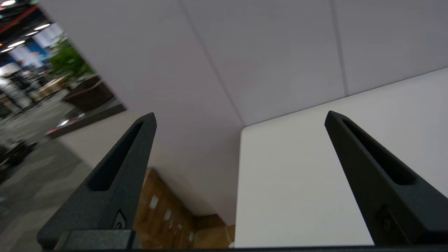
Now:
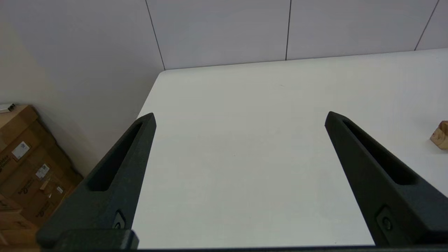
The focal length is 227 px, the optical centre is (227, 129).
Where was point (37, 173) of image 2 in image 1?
[165, 217]
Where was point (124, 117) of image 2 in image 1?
[218, 166]
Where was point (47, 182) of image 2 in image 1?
[171, 222]
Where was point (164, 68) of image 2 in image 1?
[243, 125]
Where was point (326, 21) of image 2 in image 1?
[376, 58]
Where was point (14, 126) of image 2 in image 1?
[147, 186]
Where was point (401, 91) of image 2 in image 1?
out of view
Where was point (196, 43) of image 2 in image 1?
[264, 104]
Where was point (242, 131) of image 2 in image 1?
[322, 179]
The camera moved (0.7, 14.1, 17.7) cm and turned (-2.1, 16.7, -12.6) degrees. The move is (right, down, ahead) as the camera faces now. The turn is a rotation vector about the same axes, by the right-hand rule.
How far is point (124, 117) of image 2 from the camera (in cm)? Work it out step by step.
Match in image 1: (218, 166)
Lens distortion: small
Without the rotation = (218, 166) rotated by (2.1, -16.7, 12.6) degrees = (142, 149)
Disparity in y = 149 - 117 = 32 px
Pixels from centre = 149 - 129 = 20 px
Depth = (focal length · move down - pixels from centre · move ahead) / disparity = (227 · 14.1 - 20 · 17.7) / 32 = (3200.7 - 354) / 32 = 2846.7 / 32 = 89.0 cm
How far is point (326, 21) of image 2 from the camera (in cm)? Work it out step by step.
Match in image 1: (376, 58)
Lens distortion: small
Without the rotation = (376, 58) rotated by (2.1, -16.7, 12.6) degrees = (306, 82)
Disparity in y = 82 - 21 = 61 px
Pixels from centre = 82 - 129 = -47 px
Depth = (focal length · move down - pixels from centre · move ahead) / disparity = (227 · 14.1 - (-47) · 17.7) / 61 = (3200.7 - (-831.9)) / 61 = 4032.6 / 61 = 66.1 cm
